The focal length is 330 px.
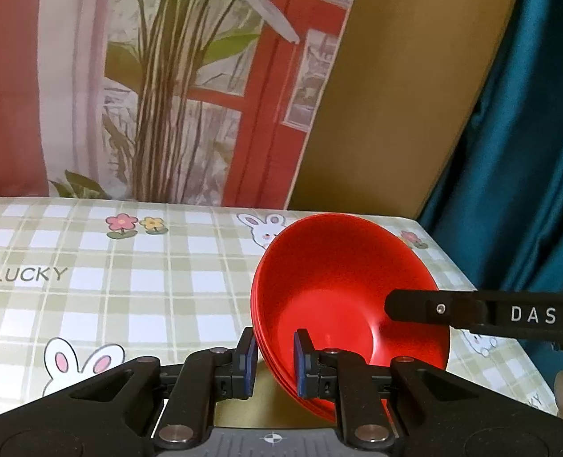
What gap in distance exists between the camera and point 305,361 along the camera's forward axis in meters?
0.106

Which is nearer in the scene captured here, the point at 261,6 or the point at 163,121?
the point at 261,6

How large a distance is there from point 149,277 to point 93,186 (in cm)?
21.8

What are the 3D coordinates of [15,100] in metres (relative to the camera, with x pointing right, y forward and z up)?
(-0.341, 0.302, 0.176)

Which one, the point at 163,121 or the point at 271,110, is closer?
the point at 163,121

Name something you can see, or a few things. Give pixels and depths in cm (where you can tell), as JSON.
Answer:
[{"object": "printed backdrop", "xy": [146, 90], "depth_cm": 37.2}, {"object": "teal curtain", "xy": [547, 134]}, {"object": "checked tablecloth", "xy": [102, 267], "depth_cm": 31.1}]

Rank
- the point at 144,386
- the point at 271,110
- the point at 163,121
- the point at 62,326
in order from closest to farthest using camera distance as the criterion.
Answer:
the point at 144,386
the point at 62,326
the point at 163,121
the point at 271,110

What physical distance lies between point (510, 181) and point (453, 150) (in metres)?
0.135

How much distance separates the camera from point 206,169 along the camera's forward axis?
475 mm

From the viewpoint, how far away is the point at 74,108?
1.147 feet

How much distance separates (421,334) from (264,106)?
1.202ft

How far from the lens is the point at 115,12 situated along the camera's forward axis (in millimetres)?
288

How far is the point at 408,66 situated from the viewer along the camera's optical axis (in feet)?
1.581

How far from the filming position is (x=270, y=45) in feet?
1.253

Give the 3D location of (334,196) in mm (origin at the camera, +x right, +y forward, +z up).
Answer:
(100, 628, 61)

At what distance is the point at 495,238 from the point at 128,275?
0.604m

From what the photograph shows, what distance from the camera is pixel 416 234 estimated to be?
57.9 centimetres

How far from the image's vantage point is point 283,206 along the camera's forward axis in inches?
21.43
